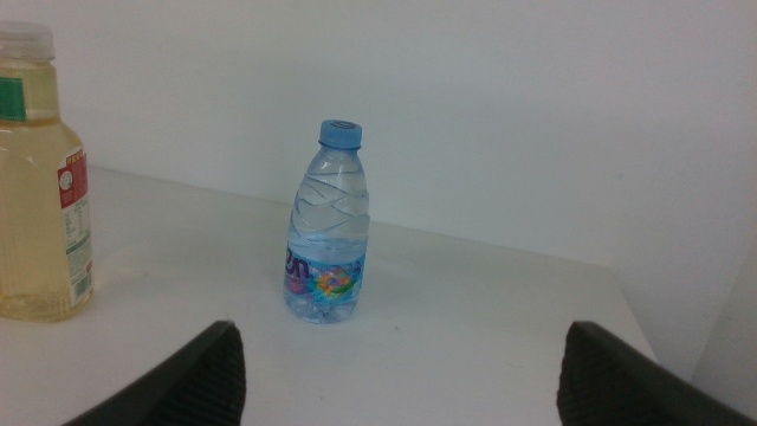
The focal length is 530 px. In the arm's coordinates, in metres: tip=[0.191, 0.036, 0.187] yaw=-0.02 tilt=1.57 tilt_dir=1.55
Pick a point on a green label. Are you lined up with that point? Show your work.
Green label: pixel (12, 84)
Going straight down, the gripper lands: below the image
Error right in the image ≈ -0.238 m
Error up in the image ≈ 0.242 m
Image right, in the arm's axes = (cos(yaw), sin(yaw)) = (cos(-0.02), sin(-0.02)) = (1.000, -0.020)
Image up, in the arm's axes = (-sin(yaw), cos(yaw)) = (0.020, 1.000)
Move = error right * image right + error up * image up = -0.238 * (1.000, -0.020) + 0.242 * (0.020, 1.000) = (-0.233, 0.247) m
Goal = tip + move = (0.191, 0.036) + (-0.233, 0.247) = (-0.042, 0.283) m
Distance to move = sqrt((-0.233)^2 + 0.247^2) = 0.340 m
Lined up (within 0.02 m)? 0.340 >= 0.02, so no
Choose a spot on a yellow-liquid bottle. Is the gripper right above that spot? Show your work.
Yellow-liquid bottle: pixel (45, 243)
Going straight down, the gripper lands: below the image
Error right in the image ≈ -0.226 m
Error up in the image ≈ 0.248 m
Image right, in the arm's axes = (cos(yaw), sin(yaw)) = (cos(-0.02), sin(-0.02)) = (1.000, -0.020)
Image up, in the arm's axes = (-sin(yaw), cos(yaw)) = (0.020, 1.000)
Move = error right * image right + error up * image up = -0.226 * (1.000, -0.020) + 0.248 * (0.020, 1.000) = (-0.221, 0.253) m
Goal = tip + move = (0.191, 0.036) + (-0.221, 0.253) = (-0.030, 0.289) m
Distance to move = sqrt((-0.221)^2 + 0.253^2) = 0.336 m
Lined up (within 0.02 m)? 0.336 >= 0.02, so no
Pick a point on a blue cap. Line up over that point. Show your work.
Blue cap: pixel (340, 131)
Going straight down, the gripper lands: below the image
Error right in the image ≈ -0.033 m
Error up in the image ≈ 0.302 m
Image right, in the arm's axes = (cos(yaw), sin(yaw)) = (cos(-0.02), sin(-0.02)) = (1.000, -0.020)
Image up, in the arm's axes = (-sin(yaw), cos(yaw)) = (0.020, 1.000)
Move = error right * image right + error up * image up = -0.033 * (1.000, -0.020) + 0.302 * (0.020, 1.000) = (-0.027, 0.303) m
Goal = tip + move = (0.191, 0.036) + (-0.027, 0.303) = (0.164, 0.339) m
Distance to move = sqrt((-0.027)^2 + 0.303^2) = 0.304 m
Lined up before moving (within 0.02 m)? 0.304 >= 0.02, so no
